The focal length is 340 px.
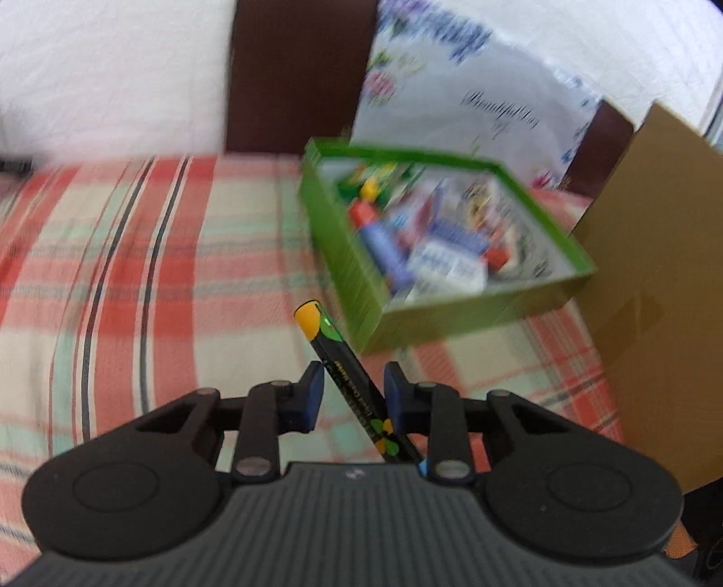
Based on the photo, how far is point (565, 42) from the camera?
1.193 ft

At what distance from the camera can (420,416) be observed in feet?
0.323

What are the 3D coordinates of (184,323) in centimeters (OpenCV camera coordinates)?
(-12.7, 2.4, 23.2)

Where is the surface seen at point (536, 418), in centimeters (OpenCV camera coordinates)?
(5.1, 3.5, 7.8)

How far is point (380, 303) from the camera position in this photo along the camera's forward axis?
20.5 centimetres

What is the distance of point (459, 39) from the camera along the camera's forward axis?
33.8 cm

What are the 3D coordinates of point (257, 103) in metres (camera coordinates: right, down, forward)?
(-0.118, -0.233, 0.361)

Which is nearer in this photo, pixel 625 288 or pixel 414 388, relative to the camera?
pixel 414 388

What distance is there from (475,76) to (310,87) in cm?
23.3

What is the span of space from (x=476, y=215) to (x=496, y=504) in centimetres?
29.9

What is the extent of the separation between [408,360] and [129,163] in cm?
40.5

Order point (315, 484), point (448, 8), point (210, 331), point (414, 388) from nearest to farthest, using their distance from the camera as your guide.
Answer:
1. point (315, 484)
2. point (414, 388)
3. point (210, 331)
4. point (448, 8)

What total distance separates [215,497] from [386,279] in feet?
0.643

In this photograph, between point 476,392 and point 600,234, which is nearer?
point 476,392

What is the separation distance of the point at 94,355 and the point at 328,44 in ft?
1.297

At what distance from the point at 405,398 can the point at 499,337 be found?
22.8 cm

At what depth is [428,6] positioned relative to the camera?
0.299 meters

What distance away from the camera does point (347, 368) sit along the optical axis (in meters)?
0.140

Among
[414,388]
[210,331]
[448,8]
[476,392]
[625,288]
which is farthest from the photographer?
[448,8]

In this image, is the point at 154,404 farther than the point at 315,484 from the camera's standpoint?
Yes

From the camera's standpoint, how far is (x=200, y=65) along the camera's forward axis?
309mm

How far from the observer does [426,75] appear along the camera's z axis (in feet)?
1.225

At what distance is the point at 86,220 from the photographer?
265 millimetres
